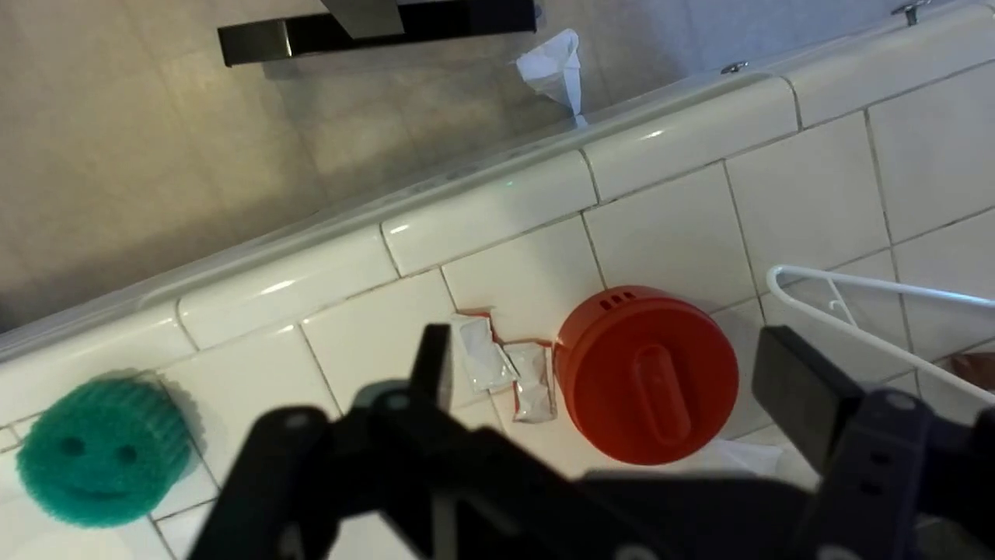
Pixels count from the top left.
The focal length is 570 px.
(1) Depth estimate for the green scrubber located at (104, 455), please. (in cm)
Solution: 38.2
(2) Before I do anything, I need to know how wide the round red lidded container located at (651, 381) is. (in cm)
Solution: 11.8
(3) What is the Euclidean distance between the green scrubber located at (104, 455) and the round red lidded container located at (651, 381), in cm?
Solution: 36.8
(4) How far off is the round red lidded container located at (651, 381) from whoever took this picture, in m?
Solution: 0.377
